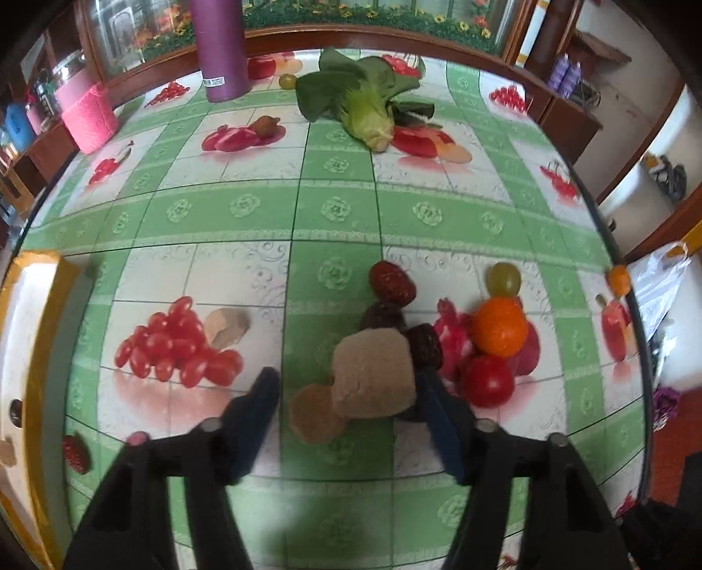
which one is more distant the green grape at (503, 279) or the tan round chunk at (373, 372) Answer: the green grape
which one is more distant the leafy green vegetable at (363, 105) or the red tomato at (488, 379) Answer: the leafy green vegetable
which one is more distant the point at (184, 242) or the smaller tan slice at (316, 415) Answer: the point at (184, 242)
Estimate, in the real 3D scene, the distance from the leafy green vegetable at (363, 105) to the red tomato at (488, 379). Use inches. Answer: 8.9 inches
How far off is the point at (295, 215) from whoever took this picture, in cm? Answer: 17.6 centimetres
